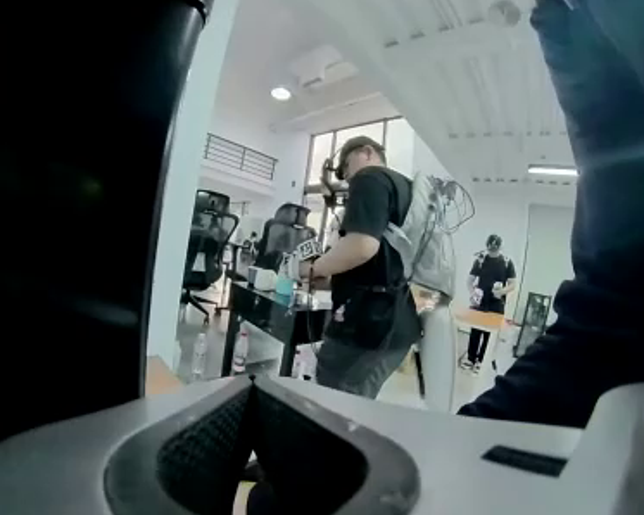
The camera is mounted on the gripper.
Where along the depth axis is the spot at pixel (268, 120), counting from the camera?
A. 731 cm
B. 3172 cm
C. 1945 cm
D. 1192 cm
Answer:
A.
how far away is the spot at pixel (246, 21) from the camera in this shot
A. 653 cm
B. 1122 cm
C. 380 cm
Answer:
C.
between the spot at pixel (278, 170) and the spot at pixel (180, 204) which is further from camera
A. the spot at pixel (278, 170)
B. the spot at pixel (180, 204)
Answer:
A.
Give me the depth of the spot at pixel (163, 282).
A. 160 cm
B. 298 cm
C. 86 cm
D. 556 cm
Answer:
C.
Measure how far the spot at pixel (403, 374) and the spot at pixel (180, 204) are from each other.
A. 29 cm
B. 60 cm
C. 264 cm
D. 126 cm
Answer:
C.
What's the camera's distance to the spot at pixel (401, 101)?
A. 247 cm
B. 1872 cm
C. 485 cm
D. 953 cm
Answer:
A.
what is distance of the spot at pixel (403, 374) to the camera
A. 263 cm
B. 162 cm
Answer:
A.
What distance is there between the spot at pixel (246, 21) and the spot at pixel (163, 282)?
A. 283 cm
B. 555 cm
Answer:
B.
